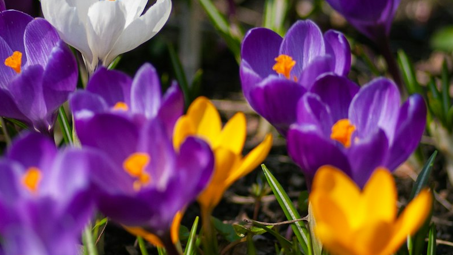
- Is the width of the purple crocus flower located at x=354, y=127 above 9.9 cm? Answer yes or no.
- no
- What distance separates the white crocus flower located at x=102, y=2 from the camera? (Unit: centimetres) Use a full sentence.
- The distance from the camera to the white crocus flower located at x=102, y=2 is 53.1 cm.
